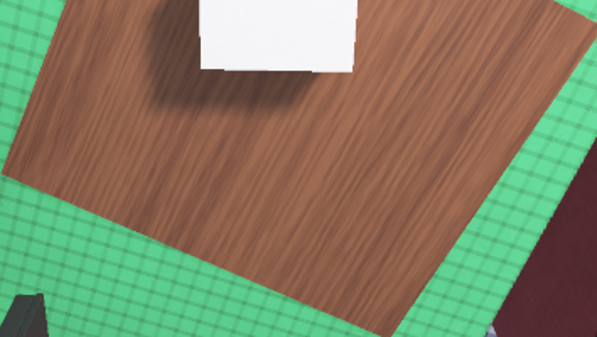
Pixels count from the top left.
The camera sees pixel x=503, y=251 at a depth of 52 cm.
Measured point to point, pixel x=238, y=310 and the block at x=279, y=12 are 23 cm apart.
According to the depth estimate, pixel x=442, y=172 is 49 cm from the camera.
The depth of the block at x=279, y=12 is 40 cm.
